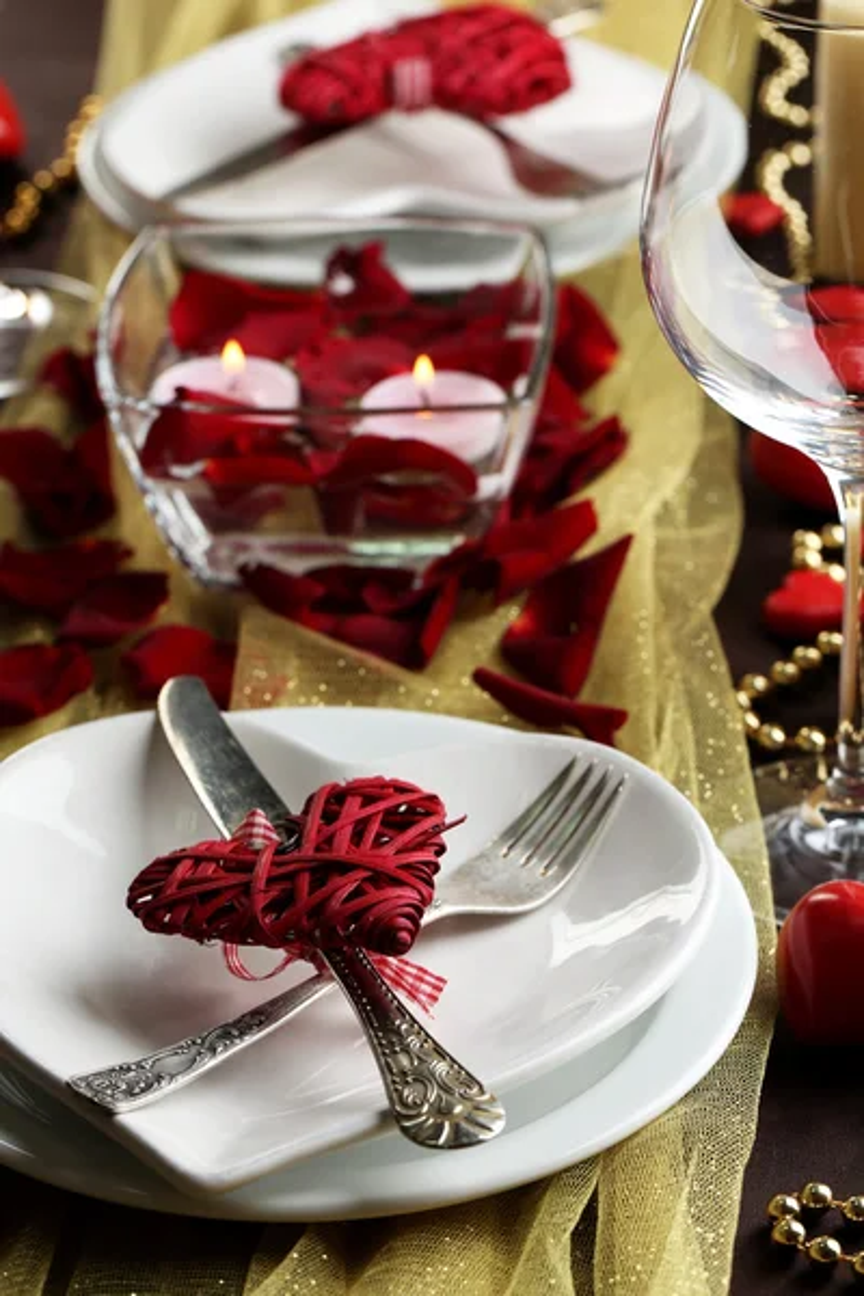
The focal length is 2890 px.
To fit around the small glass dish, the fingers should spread 155 mm.
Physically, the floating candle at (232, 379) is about 50 mm in length.
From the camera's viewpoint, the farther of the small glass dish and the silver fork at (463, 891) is the small glass dish.
